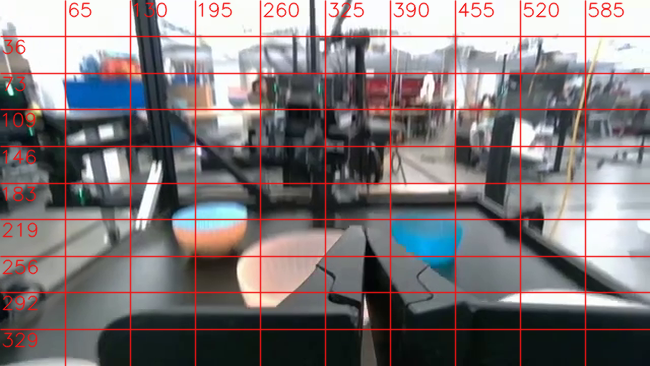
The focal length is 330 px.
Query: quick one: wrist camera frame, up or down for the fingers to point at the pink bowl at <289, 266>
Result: down
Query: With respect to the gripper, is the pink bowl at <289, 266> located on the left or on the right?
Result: left
